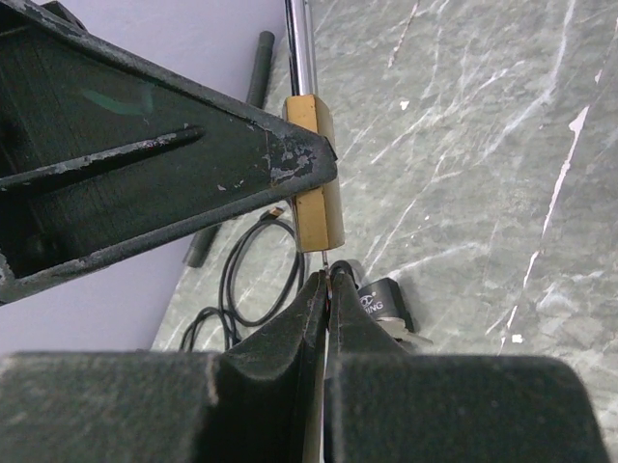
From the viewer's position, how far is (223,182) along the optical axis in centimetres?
11.1

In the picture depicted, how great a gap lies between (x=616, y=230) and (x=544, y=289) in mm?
59

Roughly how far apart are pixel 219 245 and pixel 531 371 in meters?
0.599

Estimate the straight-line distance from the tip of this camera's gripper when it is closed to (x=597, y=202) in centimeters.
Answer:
22.0

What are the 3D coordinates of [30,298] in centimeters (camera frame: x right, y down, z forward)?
(-36.9, 8.9, 59.1)

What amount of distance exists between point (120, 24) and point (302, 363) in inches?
25.28

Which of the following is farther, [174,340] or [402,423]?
[174,340]

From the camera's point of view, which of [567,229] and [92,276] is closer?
[567,229]

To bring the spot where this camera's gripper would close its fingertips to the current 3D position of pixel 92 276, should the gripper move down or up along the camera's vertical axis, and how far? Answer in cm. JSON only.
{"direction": "down", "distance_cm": 4.6}

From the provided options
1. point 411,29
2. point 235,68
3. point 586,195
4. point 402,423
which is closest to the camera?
point 402,423

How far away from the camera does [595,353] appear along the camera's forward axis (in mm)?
237

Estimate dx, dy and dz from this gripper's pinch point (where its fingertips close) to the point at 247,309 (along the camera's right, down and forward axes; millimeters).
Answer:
(-81, 76, 366)

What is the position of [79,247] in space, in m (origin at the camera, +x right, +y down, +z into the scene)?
(-0.056, 0.004, 0.109)

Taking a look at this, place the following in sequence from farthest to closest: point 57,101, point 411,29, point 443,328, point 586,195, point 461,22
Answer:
point 411,29 → point 461,22 → point 443,328 → point 586,195 → point 57,101

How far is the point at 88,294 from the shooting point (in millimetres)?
630

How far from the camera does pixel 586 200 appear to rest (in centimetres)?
26.7

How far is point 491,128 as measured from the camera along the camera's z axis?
1.118 ft

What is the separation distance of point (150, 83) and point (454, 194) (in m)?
0.290

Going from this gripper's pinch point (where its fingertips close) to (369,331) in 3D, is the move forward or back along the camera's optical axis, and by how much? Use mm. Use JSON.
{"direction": "back", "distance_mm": 59}

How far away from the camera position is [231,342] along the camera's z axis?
49.9 centimetres

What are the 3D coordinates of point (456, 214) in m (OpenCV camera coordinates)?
(0.123, -0.014, 0.340)

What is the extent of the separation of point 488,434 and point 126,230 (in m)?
0.102

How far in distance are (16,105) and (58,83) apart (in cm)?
1.1

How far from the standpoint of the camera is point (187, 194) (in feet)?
0.363

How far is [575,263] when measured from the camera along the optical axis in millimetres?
260

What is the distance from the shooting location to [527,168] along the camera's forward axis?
30.6cm
